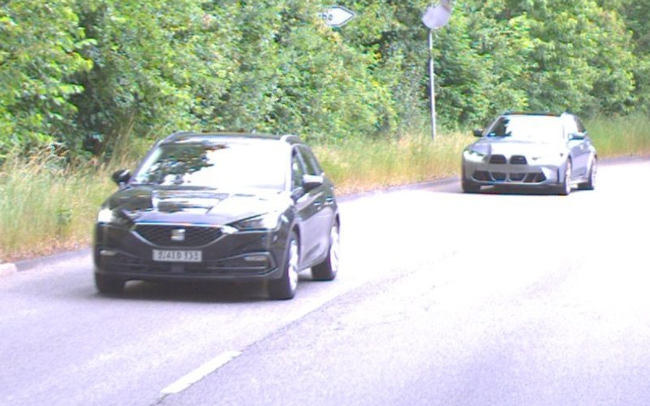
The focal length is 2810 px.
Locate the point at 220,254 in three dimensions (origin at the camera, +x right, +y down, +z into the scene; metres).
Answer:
(-0.93, 0.45, 24.89)

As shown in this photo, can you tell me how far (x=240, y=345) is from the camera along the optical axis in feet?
67.4

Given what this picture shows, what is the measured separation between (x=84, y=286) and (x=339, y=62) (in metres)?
20.5

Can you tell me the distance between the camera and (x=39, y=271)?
27.2 meters

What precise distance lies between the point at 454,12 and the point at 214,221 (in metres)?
30.4

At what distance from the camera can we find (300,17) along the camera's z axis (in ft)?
142

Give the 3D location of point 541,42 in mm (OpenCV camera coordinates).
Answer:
(4765, -3509, 61710)

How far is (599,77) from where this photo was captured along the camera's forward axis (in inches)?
2610

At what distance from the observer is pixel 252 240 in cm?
2487

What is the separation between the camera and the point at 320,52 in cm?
4374

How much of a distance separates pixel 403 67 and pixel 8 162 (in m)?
22.4

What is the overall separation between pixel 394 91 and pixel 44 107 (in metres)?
17.3

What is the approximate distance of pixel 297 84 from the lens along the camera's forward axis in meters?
42.6

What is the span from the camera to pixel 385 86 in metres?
49.3

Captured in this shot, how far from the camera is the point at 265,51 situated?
4263 centimetres

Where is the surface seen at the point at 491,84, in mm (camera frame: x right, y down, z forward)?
(3477, -2457, 58519)
